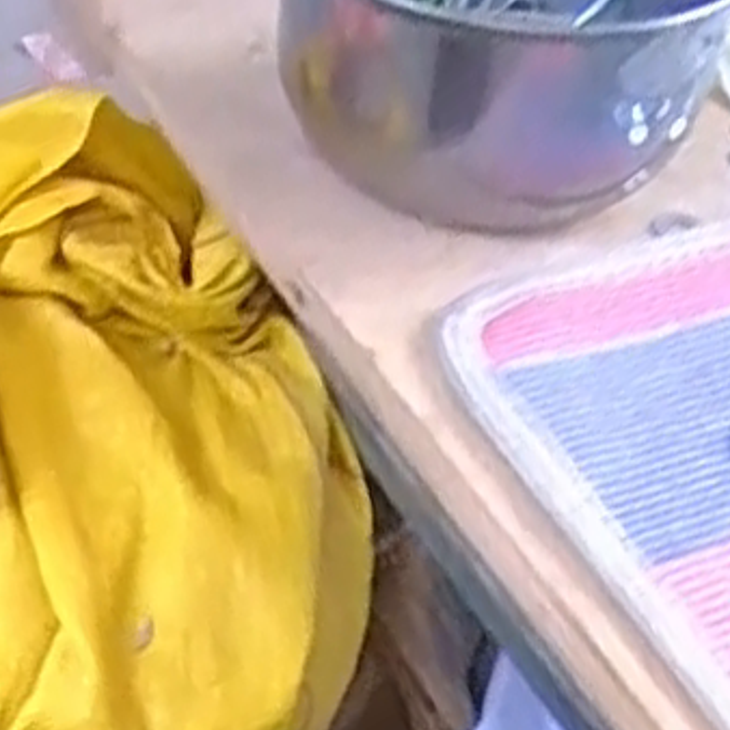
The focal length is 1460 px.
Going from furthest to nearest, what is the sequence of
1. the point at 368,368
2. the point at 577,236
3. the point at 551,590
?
the point at 577,236 → the point at 368,368 → the point at 551,590

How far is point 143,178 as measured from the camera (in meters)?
0.614

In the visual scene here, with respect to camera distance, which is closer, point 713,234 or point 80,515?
point 80,515

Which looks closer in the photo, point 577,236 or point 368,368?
point 368,368

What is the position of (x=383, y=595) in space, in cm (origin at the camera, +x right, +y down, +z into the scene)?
(0.7, 9.2, 58.3)

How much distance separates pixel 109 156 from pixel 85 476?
0.153m

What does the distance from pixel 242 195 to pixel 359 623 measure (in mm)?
175

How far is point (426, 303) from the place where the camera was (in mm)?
499

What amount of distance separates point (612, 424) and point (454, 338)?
58mm

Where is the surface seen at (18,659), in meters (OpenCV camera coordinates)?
(-0.111, 0.095, 0.457)

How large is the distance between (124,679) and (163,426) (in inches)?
4.14

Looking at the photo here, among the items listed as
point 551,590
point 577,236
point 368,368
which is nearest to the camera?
point 551,590

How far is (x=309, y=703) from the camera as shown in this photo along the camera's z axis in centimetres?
50.4

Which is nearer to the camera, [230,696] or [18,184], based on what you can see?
[230,696]

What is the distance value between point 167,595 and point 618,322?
0.583 ft

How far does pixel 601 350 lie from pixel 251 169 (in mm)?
173

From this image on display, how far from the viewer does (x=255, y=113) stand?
0.599 meters

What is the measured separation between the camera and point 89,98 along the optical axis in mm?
587

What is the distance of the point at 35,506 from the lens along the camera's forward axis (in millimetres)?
494

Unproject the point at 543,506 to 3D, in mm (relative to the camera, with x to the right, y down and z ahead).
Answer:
(51, 41, 430)

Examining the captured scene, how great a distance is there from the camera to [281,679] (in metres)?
0.484

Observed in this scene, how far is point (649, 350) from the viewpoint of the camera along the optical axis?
19.41 inches

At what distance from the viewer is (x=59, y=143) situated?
1.911 feet
